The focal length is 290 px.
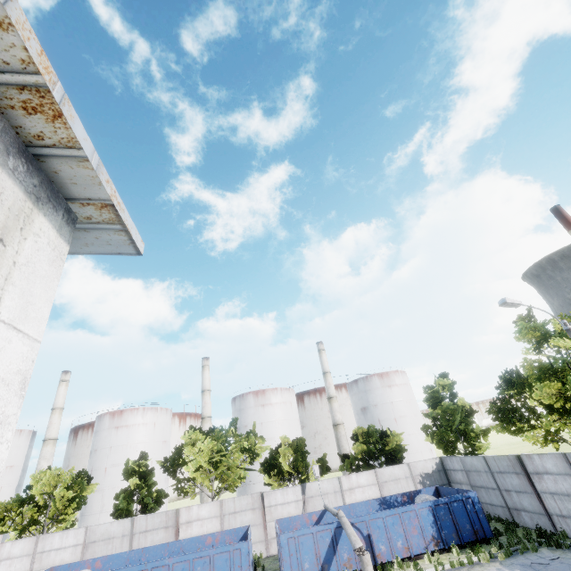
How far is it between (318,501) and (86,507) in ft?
144

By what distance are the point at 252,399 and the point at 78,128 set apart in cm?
5606

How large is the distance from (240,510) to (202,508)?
2.75 metres

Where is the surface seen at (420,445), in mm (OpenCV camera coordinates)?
(24308, 28801, 51344)

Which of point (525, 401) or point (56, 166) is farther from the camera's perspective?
point (525, 401)

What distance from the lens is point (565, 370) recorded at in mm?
15656

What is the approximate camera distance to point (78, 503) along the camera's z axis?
935 inches

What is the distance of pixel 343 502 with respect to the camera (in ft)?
71.5

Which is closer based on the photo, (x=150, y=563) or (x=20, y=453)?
(x=150, y=563)

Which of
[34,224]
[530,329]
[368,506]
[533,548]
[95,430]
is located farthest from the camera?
[95,430]

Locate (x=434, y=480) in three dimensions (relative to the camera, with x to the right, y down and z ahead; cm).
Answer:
(1200, 1575, 2306)

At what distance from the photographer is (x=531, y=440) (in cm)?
1986

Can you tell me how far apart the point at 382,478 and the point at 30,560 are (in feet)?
82.1

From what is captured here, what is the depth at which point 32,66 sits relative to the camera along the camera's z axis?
5.71 ft

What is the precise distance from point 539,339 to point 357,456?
56.4 feet

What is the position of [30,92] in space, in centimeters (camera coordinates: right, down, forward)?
(-166, -126, 186)

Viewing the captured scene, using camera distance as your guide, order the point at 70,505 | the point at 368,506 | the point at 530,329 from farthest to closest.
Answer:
the point at 70,505 > the point at 368,506 > the point at 530,329

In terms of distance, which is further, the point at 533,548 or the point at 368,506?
the point at 368,506

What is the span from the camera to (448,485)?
904 inches

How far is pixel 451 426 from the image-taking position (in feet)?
83.1

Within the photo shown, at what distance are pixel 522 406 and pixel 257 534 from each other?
21089 mm

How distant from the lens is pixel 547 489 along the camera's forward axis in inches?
603

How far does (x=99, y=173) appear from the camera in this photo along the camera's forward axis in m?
2.43
